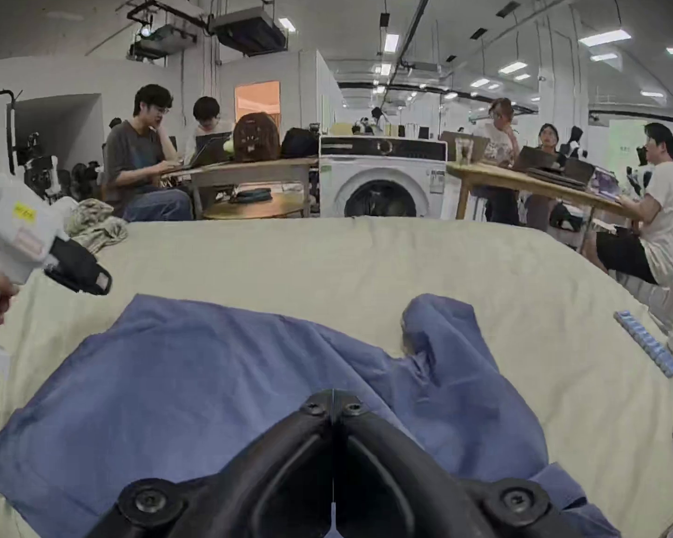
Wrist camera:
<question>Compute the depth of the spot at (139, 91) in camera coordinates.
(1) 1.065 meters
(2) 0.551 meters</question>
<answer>1</answer>
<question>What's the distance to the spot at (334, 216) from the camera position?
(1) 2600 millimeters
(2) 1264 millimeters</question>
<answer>2</answer>
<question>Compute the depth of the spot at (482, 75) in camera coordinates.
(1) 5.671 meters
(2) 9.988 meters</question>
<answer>1</answer>
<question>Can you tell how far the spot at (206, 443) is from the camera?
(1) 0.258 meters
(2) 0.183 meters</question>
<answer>2</answer>
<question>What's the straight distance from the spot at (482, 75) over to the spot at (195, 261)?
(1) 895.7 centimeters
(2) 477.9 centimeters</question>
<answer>1</answer>
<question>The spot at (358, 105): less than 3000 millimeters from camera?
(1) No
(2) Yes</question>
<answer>1</answer>
